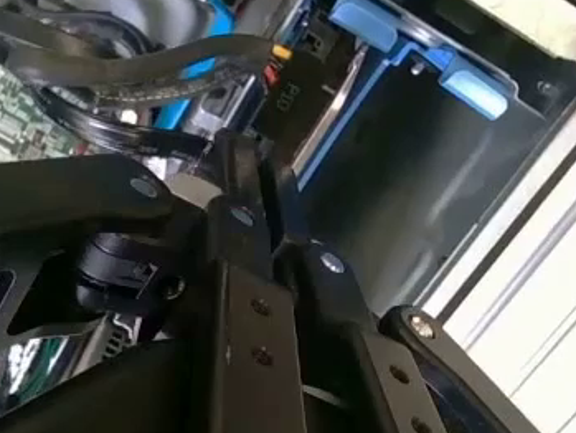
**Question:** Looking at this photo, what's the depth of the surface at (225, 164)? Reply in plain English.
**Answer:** The surface at (225, 164) sits about 14.3 cm away.

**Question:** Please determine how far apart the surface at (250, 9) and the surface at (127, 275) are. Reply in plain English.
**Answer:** Roughly 10.8 cm.

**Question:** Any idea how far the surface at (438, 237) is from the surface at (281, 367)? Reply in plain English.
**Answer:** That's roughly 11.9 cm.

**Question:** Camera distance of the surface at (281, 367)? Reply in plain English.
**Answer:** Around 8.5 cm.

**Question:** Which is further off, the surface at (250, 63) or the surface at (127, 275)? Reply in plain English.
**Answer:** That would be the surface at (250, 63).

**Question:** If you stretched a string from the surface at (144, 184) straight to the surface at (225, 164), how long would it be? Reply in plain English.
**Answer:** Around 3.2 cm, point to point.

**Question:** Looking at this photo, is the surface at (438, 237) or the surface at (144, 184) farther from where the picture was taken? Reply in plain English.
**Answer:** That would be the surface at (438, 237).

